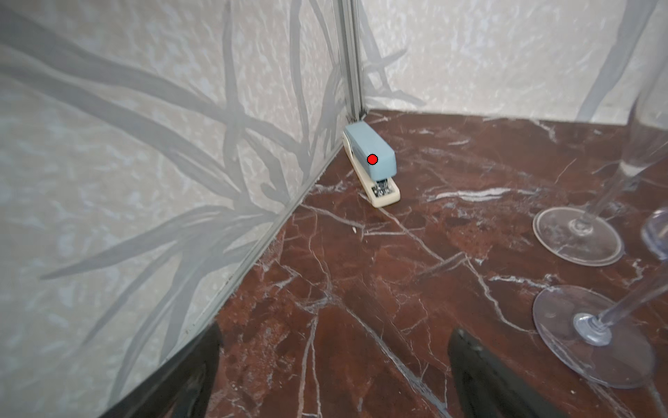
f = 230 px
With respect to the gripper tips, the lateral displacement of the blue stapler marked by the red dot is 0.05 m right.
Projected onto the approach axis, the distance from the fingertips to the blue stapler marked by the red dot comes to 0.21 m.
